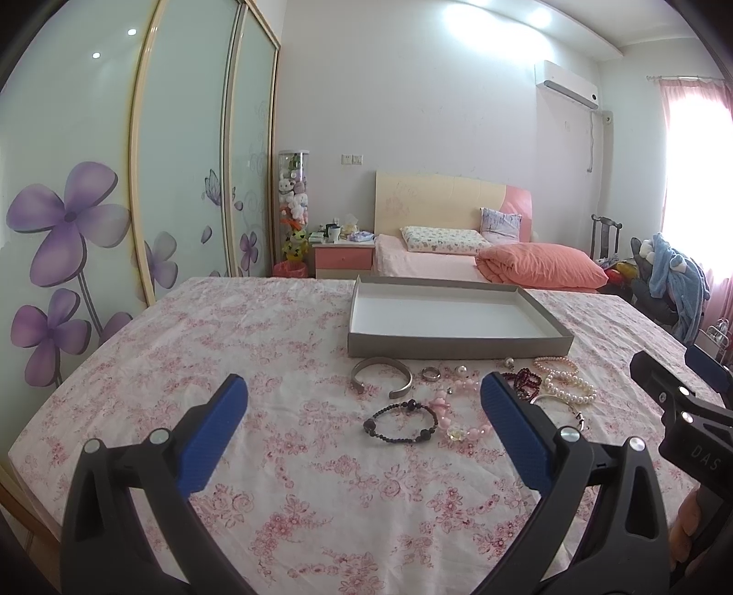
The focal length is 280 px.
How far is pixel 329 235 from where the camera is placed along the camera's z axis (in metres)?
2.155

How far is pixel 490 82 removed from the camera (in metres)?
1.836

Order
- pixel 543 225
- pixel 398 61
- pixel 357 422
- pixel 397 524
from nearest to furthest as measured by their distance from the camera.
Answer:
1. pixel 397 524
2. pixel 357 422
3. pixel 398 61
4. pixel 543 225

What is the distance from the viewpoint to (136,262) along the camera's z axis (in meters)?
0.704

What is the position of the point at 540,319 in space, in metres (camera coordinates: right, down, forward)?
(0.304, 0.036, 0.420)

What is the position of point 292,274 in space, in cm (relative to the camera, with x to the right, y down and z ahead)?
(-54.9, -18.2, 205.5)

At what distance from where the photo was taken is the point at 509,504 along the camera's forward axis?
15.5 cm

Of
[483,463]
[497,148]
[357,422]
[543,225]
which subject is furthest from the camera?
[543,225]

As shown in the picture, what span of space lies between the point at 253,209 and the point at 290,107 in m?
0.997

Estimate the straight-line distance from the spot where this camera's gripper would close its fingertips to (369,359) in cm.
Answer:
20.3

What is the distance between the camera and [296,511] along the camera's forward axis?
0.516 ft

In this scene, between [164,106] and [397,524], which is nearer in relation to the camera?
[397,524]

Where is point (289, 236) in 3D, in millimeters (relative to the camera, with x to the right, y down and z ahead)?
(-619, -507, 2196)

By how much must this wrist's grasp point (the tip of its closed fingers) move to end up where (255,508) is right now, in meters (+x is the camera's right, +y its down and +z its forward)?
(-0.081, 0.120, 0.023)

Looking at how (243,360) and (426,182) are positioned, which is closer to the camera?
(243,360)

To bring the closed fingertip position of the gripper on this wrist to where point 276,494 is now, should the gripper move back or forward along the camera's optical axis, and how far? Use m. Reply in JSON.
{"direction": "forward", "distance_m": 0.037}

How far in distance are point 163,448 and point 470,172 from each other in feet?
8.672

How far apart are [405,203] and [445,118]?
88.2 centimetres

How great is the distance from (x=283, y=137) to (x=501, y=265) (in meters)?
1.976

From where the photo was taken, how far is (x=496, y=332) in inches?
15.94

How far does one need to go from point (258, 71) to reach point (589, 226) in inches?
142.16

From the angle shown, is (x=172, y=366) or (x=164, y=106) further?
(x=164, y=106)

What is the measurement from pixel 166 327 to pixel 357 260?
180.9cm

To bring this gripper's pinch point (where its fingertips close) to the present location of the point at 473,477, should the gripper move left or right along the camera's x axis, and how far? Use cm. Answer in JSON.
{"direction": "right", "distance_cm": 9.0}

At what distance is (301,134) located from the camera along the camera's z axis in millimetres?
2042

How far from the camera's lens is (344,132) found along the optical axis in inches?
80.87

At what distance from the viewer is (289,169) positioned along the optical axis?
6.594 ft
